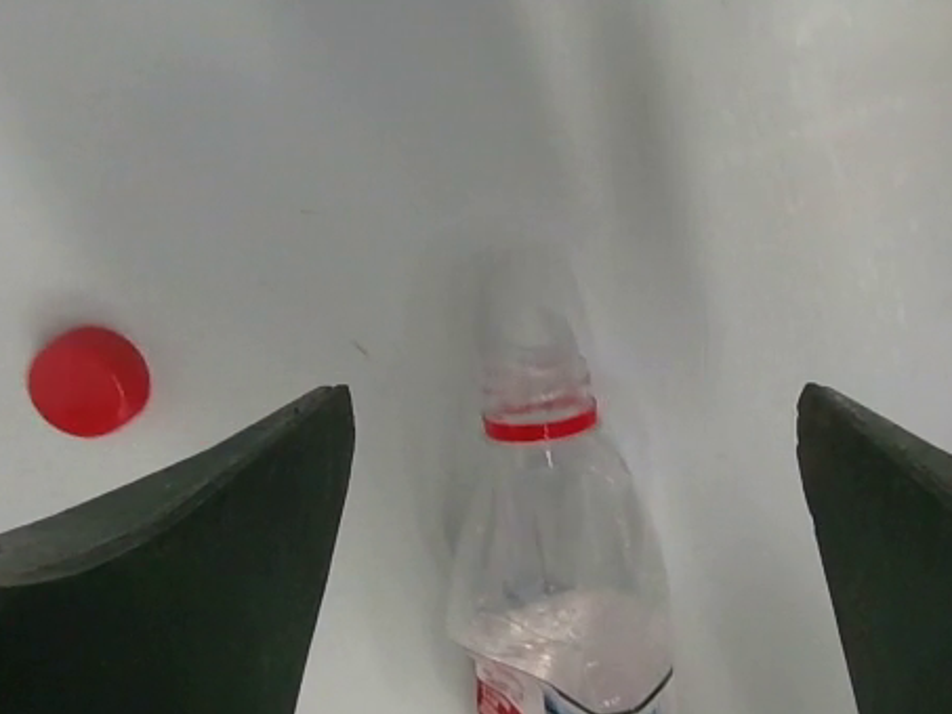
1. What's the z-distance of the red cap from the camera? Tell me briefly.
About 23.5 cm.
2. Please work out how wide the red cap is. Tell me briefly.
Somewhere near 3.2 cm.
